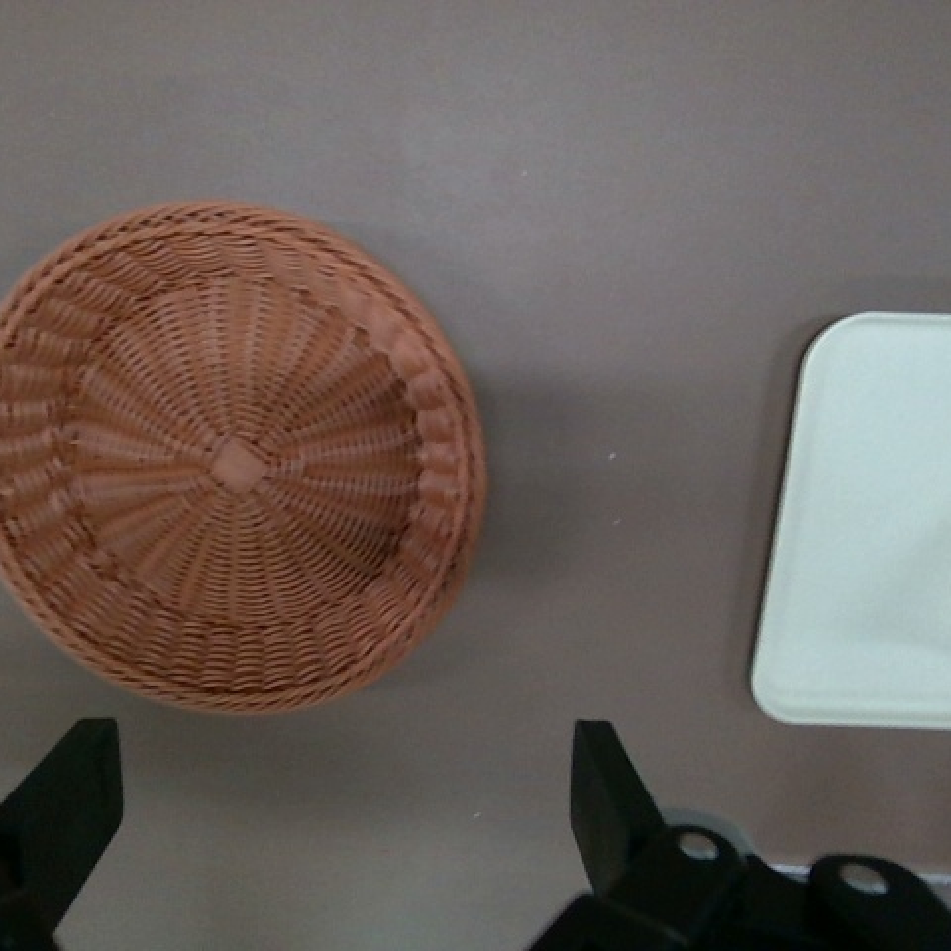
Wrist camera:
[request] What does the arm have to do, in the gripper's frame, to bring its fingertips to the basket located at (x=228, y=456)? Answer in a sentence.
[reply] Relative to the jaws and in their own frame, the basket is 0.10 m left, 0.02 m up and 0.31 m forward.
